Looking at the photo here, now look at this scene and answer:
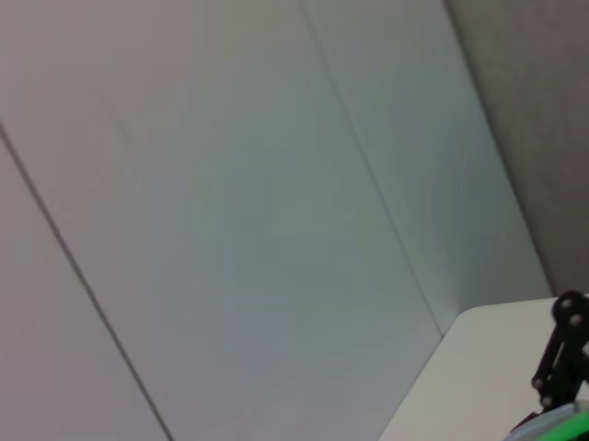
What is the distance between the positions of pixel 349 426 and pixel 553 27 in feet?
2.168

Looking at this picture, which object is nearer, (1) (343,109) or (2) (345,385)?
(2) (345,385)

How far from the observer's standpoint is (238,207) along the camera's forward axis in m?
0.519

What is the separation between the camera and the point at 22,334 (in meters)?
0.363

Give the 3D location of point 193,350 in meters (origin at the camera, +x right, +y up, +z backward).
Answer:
(-0.076, -0.103, -0.454)

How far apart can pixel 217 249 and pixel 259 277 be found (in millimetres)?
54

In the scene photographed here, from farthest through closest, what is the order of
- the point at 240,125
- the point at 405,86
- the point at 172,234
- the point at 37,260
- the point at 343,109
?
1. the point at 405,86
2. the point at 343,109
3. the point at 240,125
4. the point at 172,234
5. the point at 37,260

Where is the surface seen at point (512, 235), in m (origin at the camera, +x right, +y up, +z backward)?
(0.376, -0.022, -0.948)

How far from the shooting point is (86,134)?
0.423 m

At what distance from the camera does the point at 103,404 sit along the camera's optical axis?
15.45 inches

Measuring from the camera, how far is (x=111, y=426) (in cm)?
39.4

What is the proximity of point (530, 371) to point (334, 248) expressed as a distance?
23.5 cm

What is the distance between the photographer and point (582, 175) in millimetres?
906

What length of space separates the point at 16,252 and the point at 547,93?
0.808 m

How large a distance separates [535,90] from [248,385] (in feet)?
2.239

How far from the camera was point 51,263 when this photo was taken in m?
0.386

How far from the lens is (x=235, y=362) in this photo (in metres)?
0.482

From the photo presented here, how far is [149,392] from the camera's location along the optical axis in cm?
42.0

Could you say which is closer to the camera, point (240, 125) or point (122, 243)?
point (122, 243)

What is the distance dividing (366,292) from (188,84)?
29.9cm

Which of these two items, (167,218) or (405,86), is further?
(405,86)

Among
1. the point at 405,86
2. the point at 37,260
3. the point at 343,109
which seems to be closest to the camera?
the point at 37,260

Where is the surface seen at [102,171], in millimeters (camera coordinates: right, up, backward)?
(-141, 39, -427)
